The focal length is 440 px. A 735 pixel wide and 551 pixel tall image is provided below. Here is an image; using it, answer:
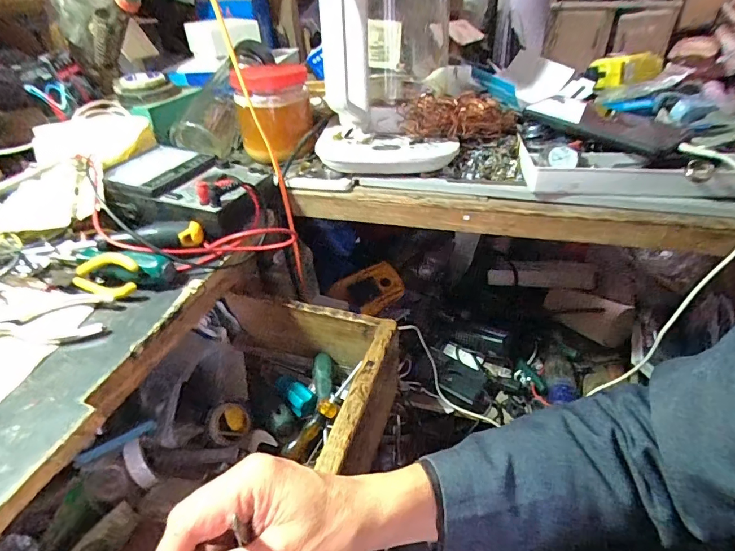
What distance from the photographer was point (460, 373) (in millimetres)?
726

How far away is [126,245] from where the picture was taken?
399mm

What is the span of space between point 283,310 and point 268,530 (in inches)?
10.86

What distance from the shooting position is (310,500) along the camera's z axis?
10.19 inches

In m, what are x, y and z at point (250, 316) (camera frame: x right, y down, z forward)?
(-0.139, 0.050, 0.521)

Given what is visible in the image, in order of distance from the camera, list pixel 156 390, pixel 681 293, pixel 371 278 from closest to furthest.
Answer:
pixel 156 390, pixel 681 293, pixel 371 278

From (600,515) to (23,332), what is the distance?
0.467 m

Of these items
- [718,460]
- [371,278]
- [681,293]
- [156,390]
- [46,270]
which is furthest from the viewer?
[371,278]

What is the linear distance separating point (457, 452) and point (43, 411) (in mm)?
291

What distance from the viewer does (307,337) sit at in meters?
0.518

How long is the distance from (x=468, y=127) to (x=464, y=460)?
0.364m

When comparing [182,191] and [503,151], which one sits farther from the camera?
[503,151]

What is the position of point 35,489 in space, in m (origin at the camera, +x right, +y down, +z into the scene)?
(-0.203, 0.131, 0.267)

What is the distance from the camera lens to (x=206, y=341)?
0.499 metres

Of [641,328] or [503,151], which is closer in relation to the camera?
[503,151]

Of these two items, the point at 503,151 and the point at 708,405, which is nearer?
the point at 708,405

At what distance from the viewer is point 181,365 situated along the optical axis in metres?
0.480

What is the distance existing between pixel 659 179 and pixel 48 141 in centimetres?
65.9

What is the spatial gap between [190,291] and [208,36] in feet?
1.728

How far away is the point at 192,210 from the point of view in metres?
0.433

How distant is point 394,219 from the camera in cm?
49.6

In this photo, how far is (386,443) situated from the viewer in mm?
941

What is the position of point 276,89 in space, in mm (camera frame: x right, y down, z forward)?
(-109, -222, 520)
